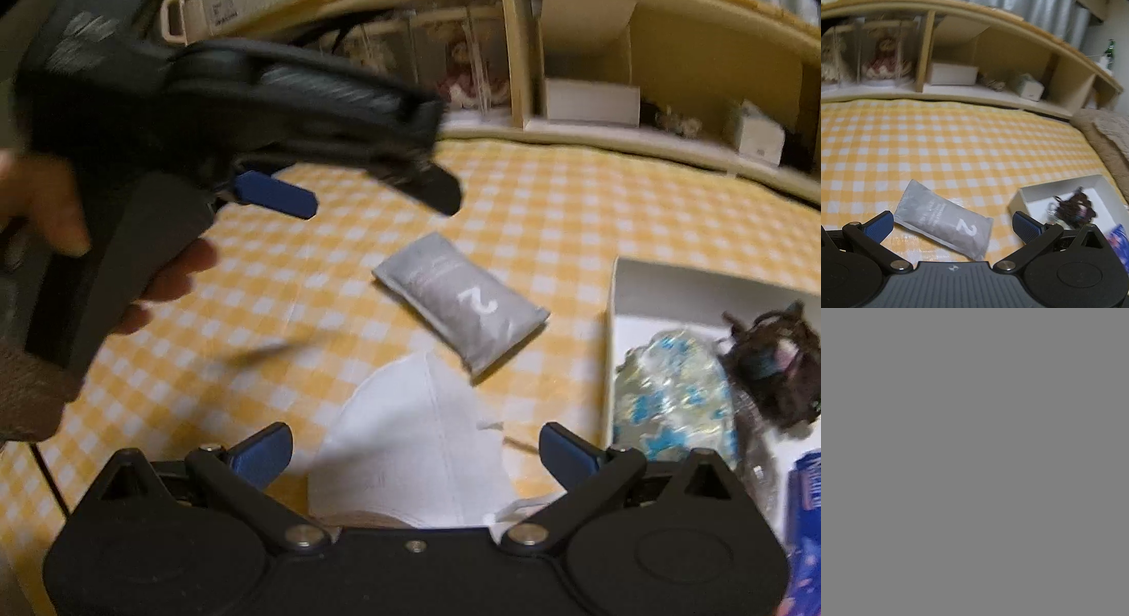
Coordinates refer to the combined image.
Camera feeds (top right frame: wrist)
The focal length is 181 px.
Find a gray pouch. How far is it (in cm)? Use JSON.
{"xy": [945, 223], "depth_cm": 23.8}
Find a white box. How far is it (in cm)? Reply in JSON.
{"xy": [1023, 199], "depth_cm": 26.1}
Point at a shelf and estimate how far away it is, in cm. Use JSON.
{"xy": [929, 91], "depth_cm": 49.8}
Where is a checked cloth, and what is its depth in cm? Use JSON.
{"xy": [909, 144], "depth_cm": 35.2}
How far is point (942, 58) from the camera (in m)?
0.58
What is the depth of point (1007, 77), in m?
0.73
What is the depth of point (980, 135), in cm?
42.5
